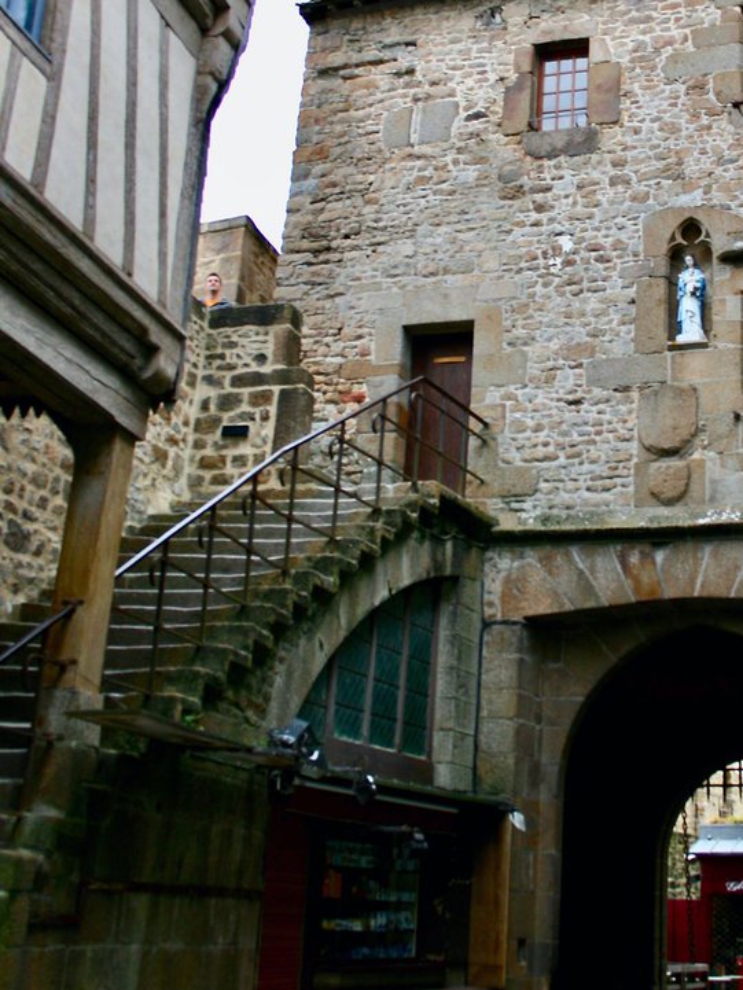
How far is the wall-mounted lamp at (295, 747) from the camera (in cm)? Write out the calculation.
Edges: (293, 719), (320, 773)
Real size ≈ 28.6 cm
Apparent size = sqrt((320 - 293)^2 + (773 - 719)^2) = 60 px
Focal length ≈ 1470 px
Depth = focal length * real size / apparent size = 1470 * 28.6 / 60 = 700.7 cm
